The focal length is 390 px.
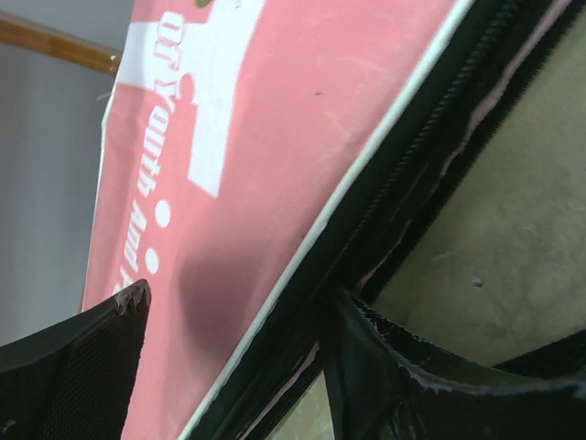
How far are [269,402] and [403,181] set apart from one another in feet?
0.315

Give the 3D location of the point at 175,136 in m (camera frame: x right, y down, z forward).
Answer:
(-0.051, -0.036, 0.167)

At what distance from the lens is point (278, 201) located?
0.122 meters

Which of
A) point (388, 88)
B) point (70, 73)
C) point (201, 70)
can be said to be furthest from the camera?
point (70, 73)

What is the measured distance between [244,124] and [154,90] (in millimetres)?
71

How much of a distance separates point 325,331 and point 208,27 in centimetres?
12.1

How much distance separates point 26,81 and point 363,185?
25.8 cm

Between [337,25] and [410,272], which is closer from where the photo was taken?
[337,25]

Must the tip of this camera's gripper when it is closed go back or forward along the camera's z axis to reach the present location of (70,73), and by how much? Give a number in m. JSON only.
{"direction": "forward", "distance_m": 0.117}

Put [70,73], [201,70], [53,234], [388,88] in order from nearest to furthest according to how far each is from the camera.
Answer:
1. [388,88]
2. [201,70]
3. [70,73]
4. [53,234]

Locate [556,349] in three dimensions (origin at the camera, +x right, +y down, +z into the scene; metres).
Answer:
(0.065, 0.032, 0.102)

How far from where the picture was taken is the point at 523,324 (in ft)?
0.356

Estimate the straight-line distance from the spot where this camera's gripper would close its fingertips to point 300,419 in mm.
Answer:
59

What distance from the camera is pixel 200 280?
150mm

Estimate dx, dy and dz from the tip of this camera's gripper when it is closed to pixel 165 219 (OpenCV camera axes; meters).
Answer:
(-0.037, -0.027, 0.024)

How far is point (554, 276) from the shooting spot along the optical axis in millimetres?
104

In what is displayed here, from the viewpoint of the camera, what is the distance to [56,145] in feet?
0.927

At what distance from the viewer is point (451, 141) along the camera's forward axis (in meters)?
0.110

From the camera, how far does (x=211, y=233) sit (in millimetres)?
146

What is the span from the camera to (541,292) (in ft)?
0.348

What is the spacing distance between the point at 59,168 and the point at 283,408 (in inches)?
9.92

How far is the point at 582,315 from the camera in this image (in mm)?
99

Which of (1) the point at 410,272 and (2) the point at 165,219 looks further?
(2) the point at 165,219

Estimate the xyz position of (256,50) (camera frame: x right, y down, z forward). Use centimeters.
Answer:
(-1.2, -5.7, 13.2)

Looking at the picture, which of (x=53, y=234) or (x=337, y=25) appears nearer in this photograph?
(x=337, y=25)

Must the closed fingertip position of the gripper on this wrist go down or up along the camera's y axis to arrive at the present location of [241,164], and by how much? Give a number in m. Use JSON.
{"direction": "up", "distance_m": 0.045}

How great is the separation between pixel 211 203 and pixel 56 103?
0.201 metres
